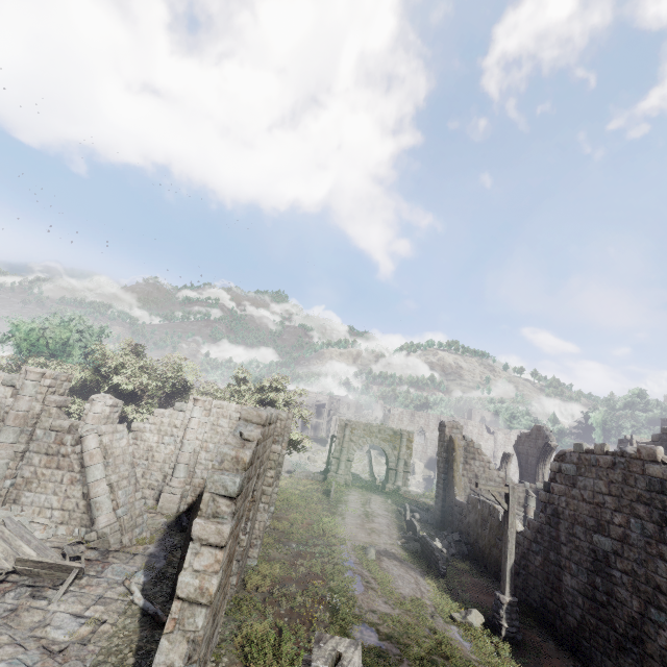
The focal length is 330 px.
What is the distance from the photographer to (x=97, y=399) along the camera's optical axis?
18.4 m

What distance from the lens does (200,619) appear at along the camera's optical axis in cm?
654

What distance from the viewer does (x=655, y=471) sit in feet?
31.3

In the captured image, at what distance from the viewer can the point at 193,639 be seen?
6.41m

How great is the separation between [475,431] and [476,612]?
56.6 meters

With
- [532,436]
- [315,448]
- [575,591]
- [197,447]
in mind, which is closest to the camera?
[575,591]

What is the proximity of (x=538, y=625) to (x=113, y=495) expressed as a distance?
16927 millimetres

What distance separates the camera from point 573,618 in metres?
11.3

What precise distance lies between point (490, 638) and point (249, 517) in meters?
8.65

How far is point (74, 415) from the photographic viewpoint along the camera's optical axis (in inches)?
847

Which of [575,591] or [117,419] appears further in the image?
[117,419]

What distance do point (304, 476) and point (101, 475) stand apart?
22.5 meters

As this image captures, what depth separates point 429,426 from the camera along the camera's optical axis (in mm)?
63750

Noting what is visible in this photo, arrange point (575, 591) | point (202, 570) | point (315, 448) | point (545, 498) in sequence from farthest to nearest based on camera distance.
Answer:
point (315, 448) > point (545, 498) > point (575, 591) > point (202, 570)

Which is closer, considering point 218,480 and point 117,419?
point 218,480

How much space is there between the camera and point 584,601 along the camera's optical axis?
11055mm

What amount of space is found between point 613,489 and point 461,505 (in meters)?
11.4

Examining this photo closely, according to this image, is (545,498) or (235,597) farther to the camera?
(545,498)

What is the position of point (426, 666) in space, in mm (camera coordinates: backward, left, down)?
(-8945, -2502, 8931)

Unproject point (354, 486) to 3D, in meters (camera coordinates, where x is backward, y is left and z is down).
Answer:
(-32.09, -2.06, 14.69)

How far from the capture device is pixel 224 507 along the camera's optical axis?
731 centimetres

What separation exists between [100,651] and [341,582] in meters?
7.93

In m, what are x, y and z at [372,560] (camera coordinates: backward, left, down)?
(-15.06, -1.77, 10.24)
